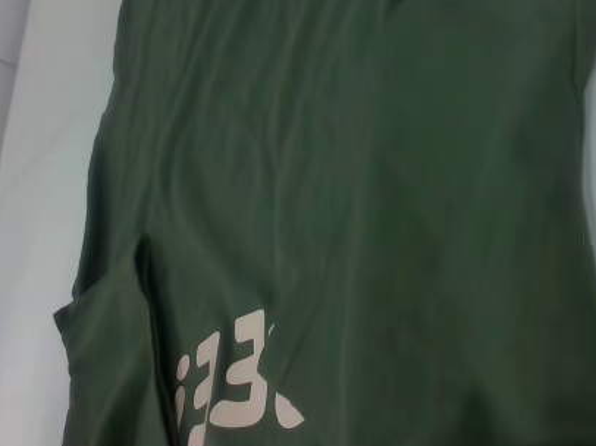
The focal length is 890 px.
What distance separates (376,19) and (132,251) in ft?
0.791

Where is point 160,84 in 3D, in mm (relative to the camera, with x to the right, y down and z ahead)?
(-93, -95, 619)

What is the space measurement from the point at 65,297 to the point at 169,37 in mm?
213

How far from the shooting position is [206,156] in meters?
0.518

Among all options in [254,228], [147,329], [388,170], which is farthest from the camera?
[147,329]

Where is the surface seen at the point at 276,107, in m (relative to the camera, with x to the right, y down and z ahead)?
(-0.011, -0.059, 0.455)

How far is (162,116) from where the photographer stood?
0.596 m

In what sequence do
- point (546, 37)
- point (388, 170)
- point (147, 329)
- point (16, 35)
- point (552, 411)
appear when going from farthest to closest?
1. point (16, 35)
2. point (147, 329)
3. point (388, 170)
4. point (546, 37)
5. point (552, 411)

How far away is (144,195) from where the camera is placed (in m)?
0.582

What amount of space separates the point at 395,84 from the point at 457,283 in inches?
4.12

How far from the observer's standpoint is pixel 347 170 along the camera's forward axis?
0.377 meters

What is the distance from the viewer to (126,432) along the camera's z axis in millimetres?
494

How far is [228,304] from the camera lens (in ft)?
1.448

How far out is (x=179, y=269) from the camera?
1.654ft

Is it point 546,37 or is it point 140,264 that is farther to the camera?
point 140,264

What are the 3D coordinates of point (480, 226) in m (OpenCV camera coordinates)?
(0.060, 0.001, 0.289)

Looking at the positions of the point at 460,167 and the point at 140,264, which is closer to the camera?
the point at 460,167

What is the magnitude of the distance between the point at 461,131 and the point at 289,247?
0.117 meters

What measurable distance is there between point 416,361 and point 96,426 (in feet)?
0.920

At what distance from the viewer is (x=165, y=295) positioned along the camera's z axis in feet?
1.683

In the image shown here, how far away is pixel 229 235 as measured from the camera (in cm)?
46.2

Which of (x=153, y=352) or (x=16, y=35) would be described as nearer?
(x=153, y=352)

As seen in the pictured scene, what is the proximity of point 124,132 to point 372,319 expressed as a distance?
1.265 feet
